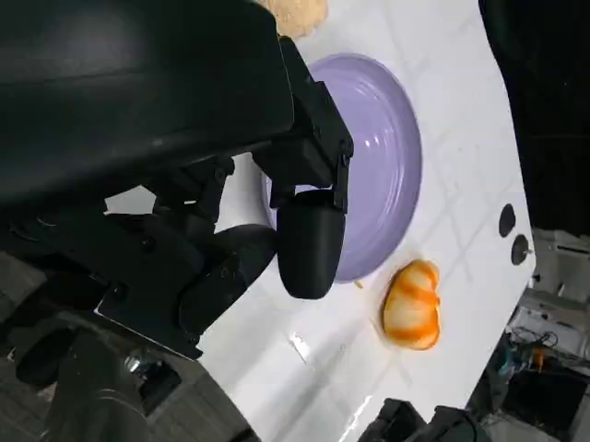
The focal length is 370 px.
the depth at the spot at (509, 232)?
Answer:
0.605 m.
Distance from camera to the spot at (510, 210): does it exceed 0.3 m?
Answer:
Yes.
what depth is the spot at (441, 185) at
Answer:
0.454 m.
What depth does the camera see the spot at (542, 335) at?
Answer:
1.841 m.
